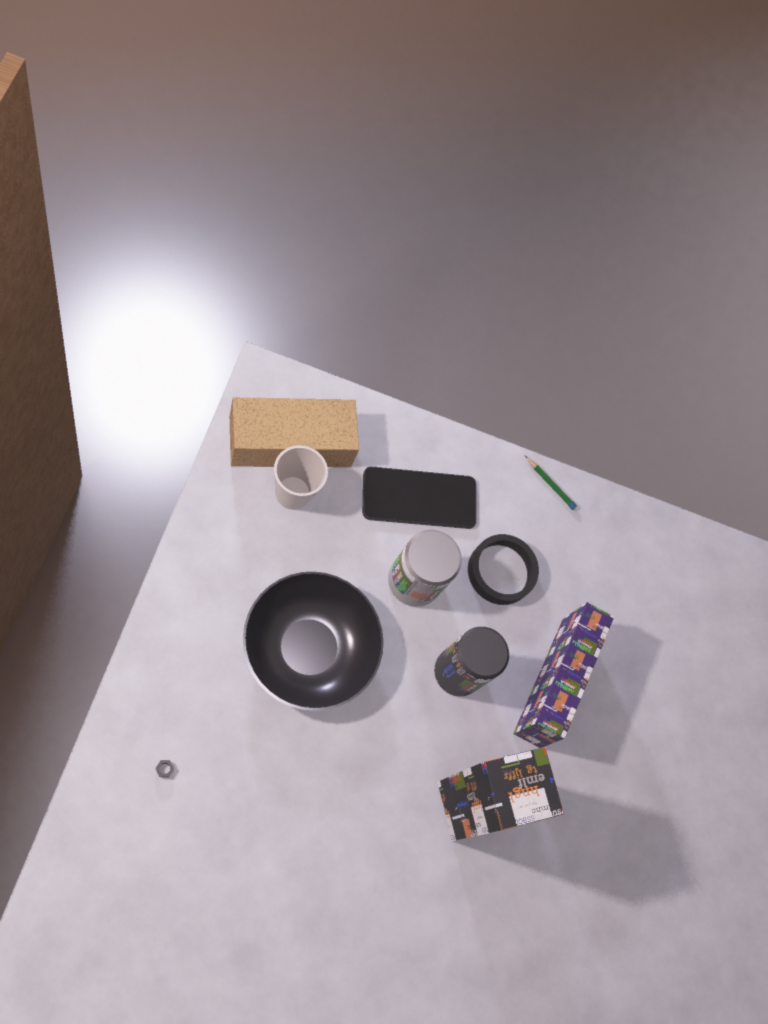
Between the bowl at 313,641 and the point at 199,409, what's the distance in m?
Around 1.09 m.
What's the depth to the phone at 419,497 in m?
Around 1.50 m.
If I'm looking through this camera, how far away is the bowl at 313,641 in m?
Around 1.41 m.
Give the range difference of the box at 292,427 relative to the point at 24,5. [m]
Around -1.20 m.
